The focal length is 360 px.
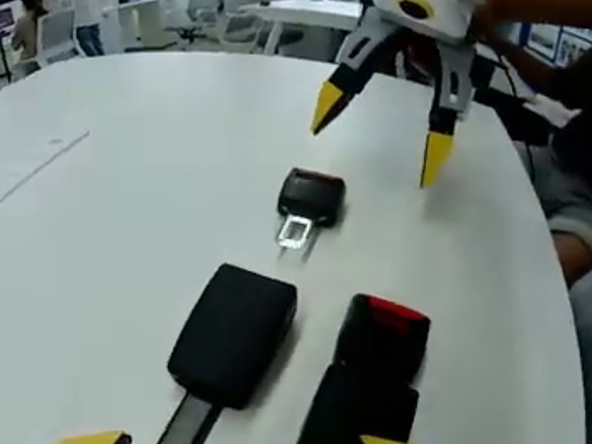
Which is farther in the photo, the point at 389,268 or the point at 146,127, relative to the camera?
the point at 146,127

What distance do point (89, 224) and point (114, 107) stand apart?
29.1 centimetres

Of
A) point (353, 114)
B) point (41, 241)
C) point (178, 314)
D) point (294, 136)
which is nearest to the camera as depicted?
point (178, 314)

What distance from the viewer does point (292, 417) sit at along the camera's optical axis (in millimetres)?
170

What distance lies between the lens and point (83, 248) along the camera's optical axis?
251 millimetres

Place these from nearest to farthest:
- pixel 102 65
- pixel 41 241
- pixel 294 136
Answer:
pixel 41 241
pixel 294 136
pixel 102 65

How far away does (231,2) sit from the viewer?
2691 mm

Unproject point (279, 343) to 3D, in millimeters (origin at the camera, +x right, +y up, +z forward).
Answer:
(-9, -69, 196)

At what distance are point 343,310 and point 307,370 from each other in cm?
5.0

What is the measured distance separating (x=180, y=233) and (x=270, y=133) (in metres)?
0.192

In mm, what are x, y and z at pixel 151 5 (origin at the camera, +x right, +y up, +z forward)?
(-1462, 2481, 3258)

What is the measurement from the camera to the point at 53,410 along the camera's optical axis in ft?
0.489

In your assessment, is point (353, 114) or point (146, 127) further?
point (353, 114)

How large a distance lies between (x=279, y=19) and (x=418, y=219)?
208.2 cm

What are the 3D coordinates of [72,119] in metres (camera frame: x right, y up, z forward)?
(-0.329, 0.168, 0.454)

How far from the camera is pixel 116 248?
0.254m

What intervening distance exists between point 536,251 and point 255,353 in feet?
0.959

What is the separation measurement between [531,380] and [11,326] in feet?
1.212

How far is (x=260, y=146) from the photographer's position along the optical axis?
0.387m

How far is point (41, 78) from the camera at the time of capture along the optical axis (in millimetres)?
686

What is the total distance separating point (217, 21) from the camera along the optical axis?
278.8cm

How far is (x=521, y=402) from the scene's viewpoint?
18.1 centimetres

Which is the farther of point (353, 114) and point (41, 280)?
point (353, 114)
